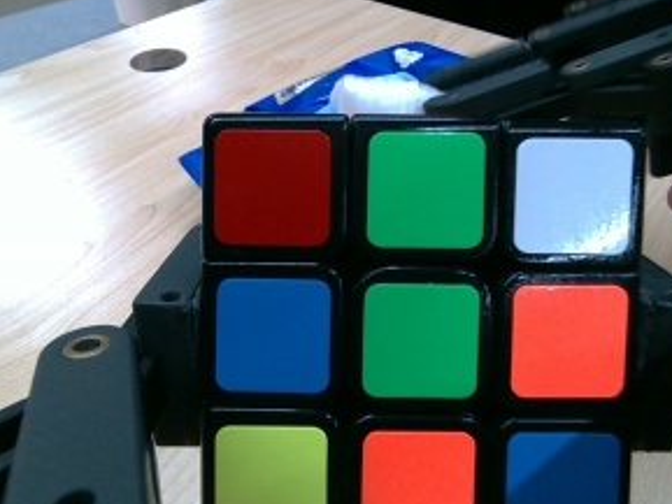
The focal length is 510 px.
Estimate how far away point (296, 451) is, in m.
0.074
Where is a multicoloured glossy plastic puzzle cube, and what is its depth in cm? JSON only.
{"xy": [422, 240], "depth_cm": 7.3}
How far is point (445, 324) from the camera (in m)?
0.073
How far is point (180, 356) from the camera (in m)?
0.076
